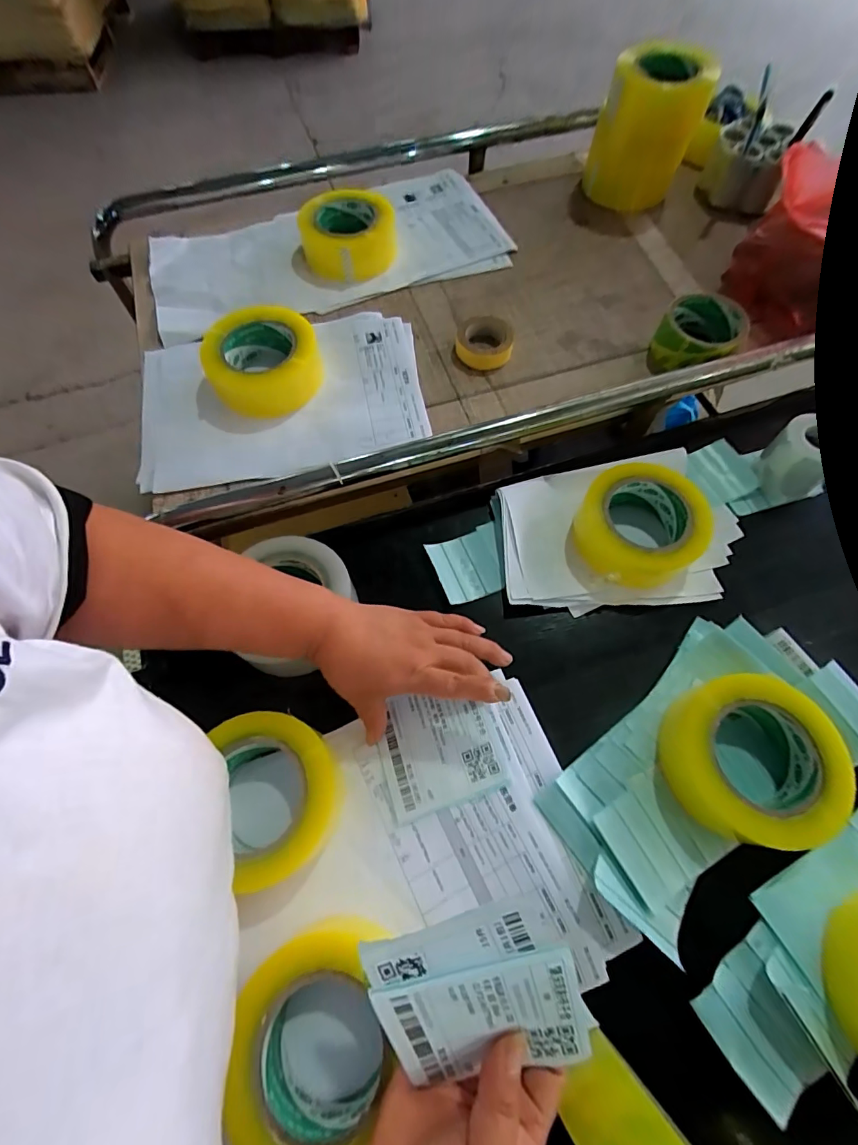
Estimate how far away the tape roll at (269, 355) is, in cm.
54.9
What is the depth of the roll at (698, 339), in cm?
56.8
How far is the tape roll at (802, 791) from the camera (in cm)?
38.8
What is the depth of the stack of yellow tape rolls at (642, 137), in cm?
66.8
